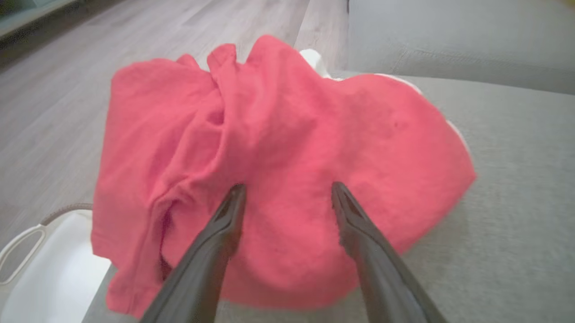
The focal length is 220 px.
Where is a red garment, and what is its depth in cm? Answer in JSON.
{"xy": [287, 148], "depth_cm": 10.3}
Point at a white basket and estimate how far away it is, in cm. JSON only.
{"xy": [45, 268], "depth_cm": 39.3}
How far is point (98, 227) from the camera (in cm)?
14.7
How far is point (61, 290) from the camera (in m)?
0.394
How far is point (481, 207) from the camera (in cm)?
15.0
